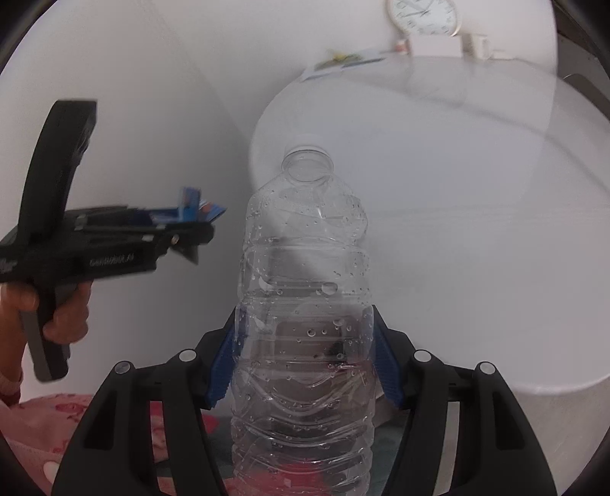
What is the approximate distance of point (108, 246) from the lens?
10.1 centimetres

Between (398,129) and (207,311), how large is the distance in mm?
825

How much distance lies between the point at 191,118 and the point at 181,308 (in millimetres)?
711

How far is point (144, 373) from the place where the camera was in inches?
2.64

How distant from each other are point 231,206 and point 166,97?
555 mm

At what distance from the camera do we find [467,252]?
0.701 ft

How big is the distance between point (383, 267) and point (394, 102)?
38.1cm

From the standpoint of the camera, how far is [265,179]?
401 millimetres

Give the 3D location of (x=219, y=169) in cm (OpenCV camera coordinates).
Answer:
(-35.8, -35.2, 92.5)

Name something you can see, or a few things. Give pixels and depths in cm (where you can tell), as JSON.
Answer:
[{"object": "wall clock", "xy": [423, 15]}, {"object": "carton", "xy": [198, 208], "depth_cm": 18.5}, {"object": "empty clear plastic bottle", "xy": [305, 305]}]

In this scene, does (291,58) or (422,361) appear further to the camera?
(291,58)

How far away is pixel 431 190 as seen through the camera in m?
0.267

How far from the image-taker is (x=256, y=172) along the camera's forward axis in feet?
1.387

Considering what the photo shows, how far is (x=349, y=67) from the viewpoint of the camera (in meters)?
0.587

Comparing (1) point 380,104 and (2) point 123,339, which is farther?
(2) point 123,339

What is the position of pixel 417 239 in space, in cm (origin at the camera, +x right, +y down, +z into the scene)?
(12.9, -1.4, 24.5)

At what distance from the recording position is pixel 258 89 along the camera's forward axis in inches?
32.90

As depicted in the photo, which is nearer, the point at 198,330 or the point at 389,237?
the point at 389,237
